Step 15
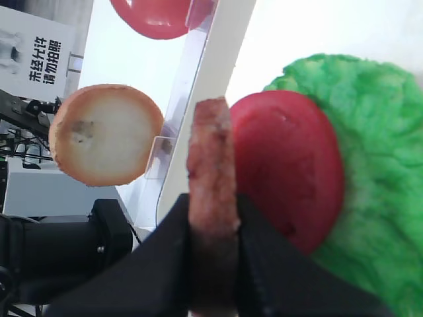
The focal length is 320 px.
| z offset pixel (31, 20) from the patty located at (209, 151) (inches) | 104.8 |
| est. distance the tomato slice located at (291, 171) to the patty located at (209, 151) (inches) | 2.4 |
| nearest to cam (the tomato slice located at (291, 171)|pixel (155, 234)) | pixel (155, 234) |
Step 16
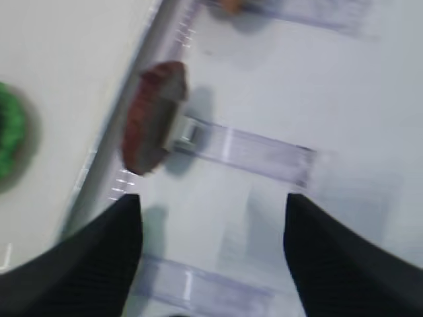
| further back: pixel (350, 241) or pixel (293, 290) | pixel (293, 290) |
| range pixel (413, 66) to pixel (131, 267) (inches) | 11.2 |
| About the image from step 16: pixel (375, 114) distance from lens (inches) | 10.9 |
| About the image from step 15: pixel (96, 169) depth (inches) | 11.2 |
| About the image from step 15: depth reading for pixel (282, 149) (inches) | 5.8 |
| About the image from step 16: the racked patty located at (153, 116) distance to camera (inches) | 8.3 |
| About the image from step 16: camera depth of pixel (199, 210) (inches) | 11.0 |
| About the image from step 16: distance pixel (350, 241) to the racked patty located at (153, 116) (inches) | 6.0 |
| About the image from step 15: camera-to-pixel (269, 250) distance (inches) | 3.1 |
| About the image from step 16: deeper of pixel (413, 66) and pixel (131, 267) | pixel (413, 66) |
